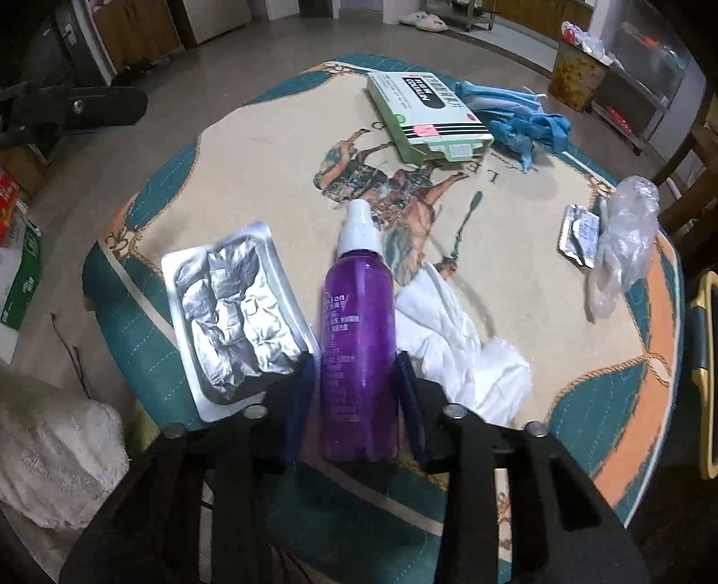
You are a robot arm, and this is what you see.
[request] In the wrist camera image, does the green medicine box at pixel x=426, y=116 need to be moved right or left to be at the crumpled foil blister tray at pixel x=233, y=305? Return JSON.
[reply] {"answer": "left"}
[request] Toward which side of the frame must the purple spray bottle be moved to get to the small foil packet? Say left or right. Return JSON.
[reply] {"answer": "right"}
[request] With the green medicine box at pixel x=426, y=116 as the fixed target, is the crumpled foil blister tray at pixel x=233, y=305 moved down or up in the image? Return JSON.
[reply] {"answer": "up"}
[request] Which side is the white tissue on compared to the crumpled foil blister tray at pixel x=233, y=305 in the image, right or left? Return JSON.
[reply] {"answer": "right"}
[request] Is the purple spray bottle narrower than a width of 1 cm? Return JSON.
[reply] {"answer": false}
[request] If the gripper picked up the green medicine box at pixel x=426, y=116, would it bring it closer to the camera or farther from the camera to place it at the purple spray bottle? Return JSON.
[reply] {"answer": "closer"}
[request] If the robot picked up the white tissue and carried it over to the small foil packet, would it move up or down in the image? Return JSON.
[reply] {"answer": "up"}
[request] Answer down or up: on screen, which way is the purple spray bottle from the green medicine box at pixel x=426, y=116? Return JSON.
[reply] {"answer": "down"}
